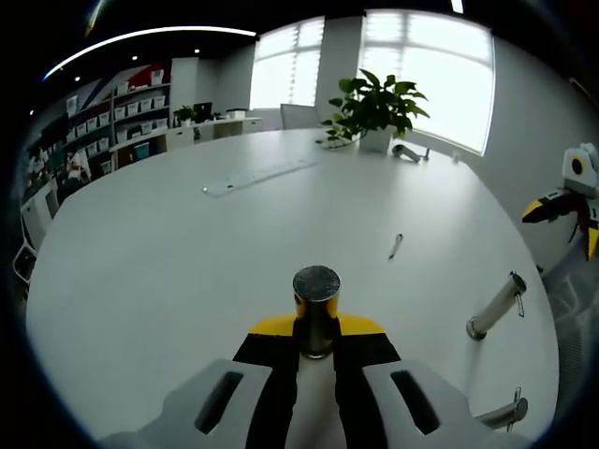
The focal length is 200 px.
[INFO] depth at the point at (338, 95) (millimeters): 2278
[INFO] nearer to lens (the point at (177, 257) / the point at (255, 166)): point at (177, 257)
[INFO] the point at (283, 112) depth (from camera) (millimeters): 1351
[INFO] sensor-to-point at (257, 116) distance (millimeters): 3417
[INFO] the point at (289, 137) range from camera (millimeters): 816
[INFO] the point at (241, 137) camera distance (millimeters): 808
